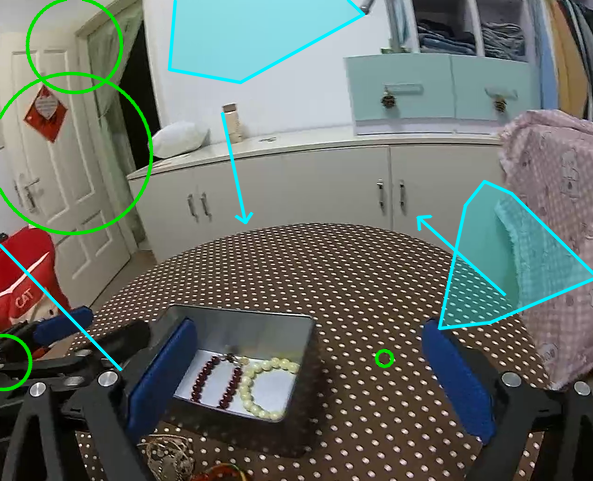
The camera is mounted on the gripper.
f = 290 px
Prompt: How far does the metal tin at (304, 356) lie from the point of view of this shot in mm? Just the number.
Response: 179

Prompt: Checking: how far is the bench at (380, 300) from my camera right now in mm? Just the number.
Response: 310

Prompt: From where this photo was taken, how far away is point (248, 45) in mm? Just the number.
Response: 1189

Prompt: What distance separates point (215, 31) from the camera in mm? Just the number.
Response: 1178

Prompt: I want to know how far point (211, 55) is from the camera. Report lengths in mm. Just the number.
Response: 1251

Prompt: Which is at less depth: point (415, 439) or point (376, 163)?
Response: point (415, 439)

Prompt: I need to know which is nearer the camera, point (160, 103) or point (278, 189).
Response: point (278, 189)

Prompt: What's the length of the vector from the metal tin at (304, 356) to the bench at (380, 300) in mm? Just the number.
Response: 158

